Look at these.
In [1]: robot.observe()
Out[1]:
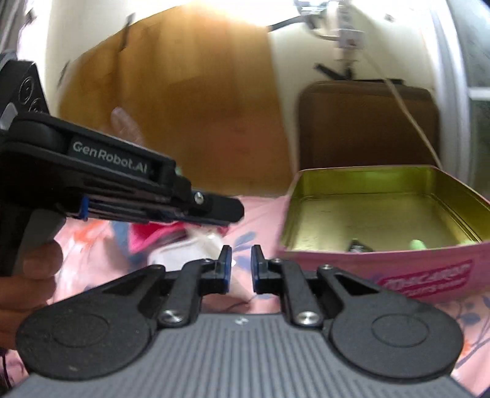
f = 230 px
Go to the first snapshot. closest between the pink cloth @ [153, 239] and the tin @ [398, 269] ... The tin
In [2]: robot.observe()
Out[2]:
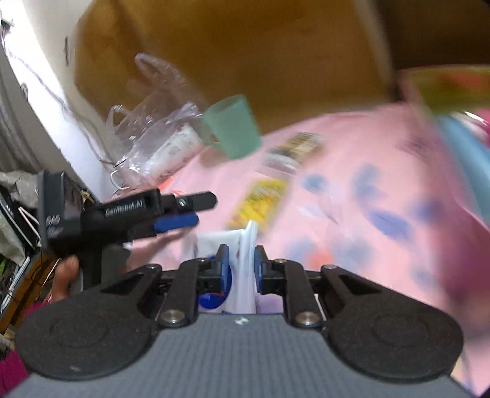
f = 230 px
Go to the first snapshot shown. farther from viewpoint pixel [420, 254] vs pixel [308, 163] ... Pixel [308, 163]
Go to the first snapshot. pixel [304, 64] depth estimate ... 426 mm
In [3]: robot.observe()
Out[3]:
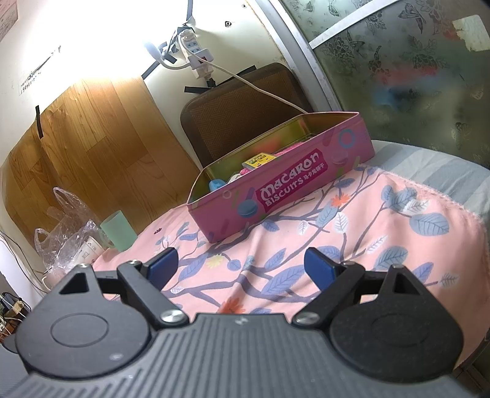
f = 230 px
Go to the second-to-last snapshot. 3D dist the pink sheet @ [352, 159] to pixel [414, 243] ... 131 mm
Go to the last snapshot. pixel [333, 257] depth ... 191 mm
